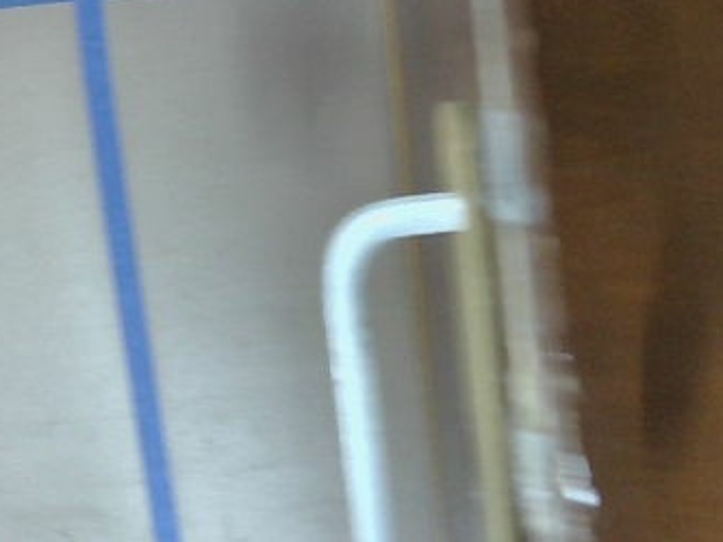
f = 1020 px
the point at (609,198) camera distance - 240 millimeters.
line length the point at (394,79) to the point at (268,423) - 148 millimeters.
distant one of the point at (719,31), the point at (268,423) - The point at (268,423).
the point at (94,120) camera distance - 376 millimeters.
